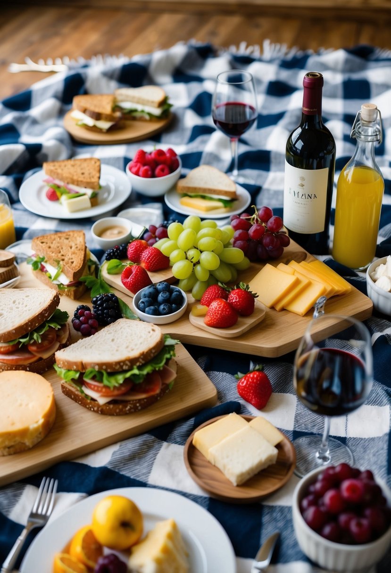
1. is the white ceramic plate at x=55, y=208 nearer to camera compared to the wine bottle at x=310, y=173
No.
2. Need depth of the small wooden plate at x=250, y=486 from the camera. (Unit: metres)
1.100m or so.
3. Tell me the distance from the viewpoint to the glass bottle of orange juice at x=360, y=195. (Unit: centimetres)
About 135.5cm from the camera.
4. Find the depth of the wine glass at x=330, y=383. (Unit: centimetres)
Depth: 102.0cm.
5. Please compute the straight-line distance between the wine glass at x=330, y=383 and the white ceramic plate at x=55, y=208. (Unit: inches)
Close to 30.6in.
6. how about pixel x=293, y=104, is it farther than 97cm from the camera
Yes.
